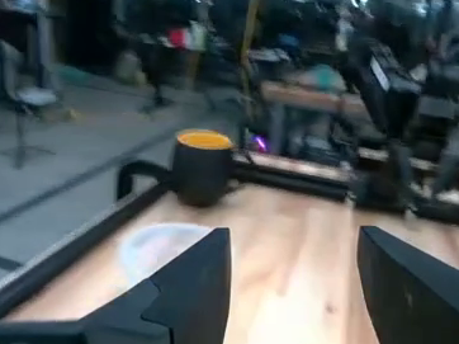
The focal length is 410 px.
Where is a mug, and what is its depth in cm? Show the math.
Position in the image: (203, 146)
Edges: (171, 165), (232, 171)
Span in pixels = √((232 - 171)² + (171 - 165)²) = 61 px
Physical span ≈ 9.5 cm
Distance from the camera = focal length × physical span / span in pixels = 410 × 9.5 / 61 = 63.9 cm
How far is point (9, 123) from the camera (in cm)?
378.4
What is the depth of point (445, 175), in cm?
55.0
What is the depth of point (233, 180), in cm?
81.2
